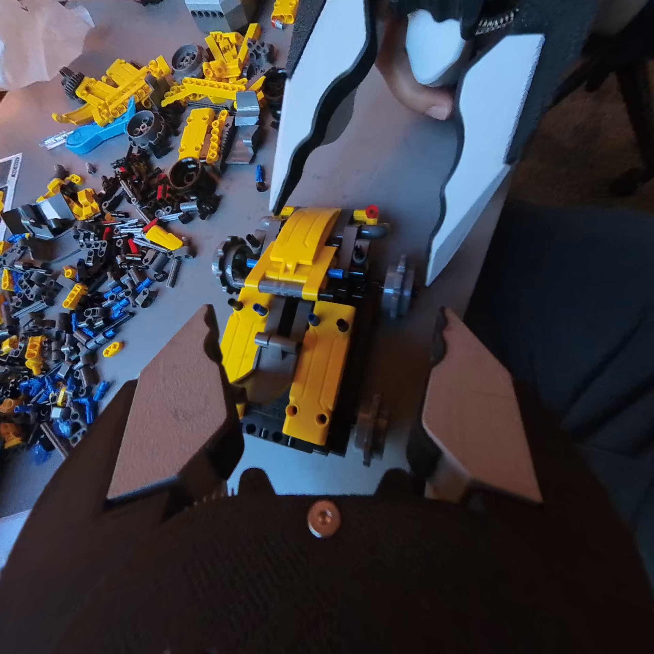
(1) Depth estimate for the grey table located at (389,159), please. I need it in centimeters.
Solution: About 20.8 cm from the camera.
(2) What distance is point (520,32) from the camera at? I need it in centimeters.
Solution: It's 10.1 cm away.
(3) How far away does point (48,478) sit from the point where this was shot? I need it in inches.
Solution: It's about 8.2 in away.
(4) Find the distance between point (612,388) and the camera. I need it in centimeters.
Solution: 22.7 cm from the camera.
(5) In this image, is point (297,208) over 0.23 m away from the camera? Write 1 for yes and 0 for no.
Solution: 0
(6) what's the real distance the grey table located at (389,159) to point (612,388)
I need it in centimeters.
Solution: My estimate is 26.0 cm.
